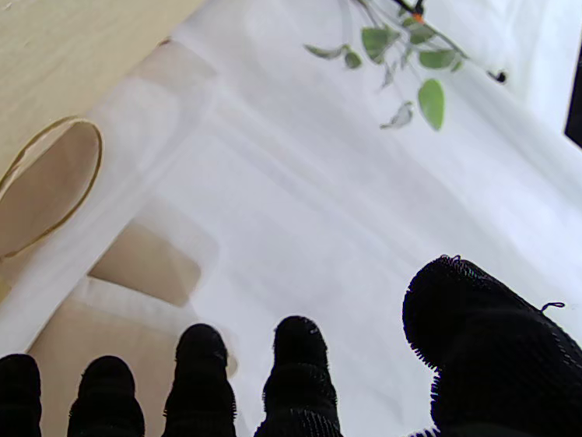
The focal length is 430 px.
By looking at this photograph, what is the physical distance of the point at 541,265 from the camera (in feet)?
2.807

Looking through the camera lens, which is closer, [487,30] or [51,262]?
[51,262]

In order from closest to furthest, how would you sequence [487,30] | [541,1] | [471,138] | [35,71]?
1. [35,71]
2. [471,138]
3. [487,30]
4. [541,1]

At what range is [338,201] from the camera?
0.719 metres

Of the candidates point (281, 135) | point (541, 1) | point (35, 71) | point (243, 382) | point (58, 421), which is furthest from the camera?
point (541, 1)

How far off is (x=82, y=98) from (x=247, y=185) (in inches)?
10.55

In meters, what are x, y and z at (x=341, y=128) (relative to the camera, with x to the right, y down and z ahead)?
(0.084, -0.158, 0.786)

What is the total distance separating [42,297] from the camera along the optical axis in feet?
1.496

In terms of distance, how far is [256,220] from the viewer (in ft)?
2.085

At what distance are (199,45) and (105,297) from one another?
45.8 cm

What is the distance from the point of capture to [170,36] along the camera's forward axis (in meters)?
0.694

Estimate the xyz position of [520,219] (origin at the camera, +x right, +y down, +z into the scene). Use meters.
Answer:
(0.412, 0.001, 0.884)

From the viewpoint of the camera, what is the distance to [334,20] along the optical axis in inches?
35.01

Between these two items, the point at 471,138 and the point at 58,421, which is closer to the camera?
the point at 58,421

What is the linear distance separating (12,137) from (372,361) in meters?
0.546

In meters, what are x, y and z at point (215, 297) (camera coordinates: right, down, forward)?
(-0.103, 0.107, 0.563)

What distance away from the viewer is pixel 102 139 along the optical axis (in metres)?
0.562

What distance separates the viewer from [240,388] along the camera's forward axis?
538mm

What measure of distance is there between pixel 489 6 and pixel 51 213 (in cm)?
137.7

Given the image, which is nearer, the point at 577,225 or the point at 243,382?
the point at 243,382

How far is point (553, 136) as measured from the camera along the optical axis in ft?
3.420

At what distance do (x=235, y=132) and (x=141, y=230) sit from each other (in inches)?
9.12

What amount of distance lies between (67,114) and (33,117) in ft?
0.284
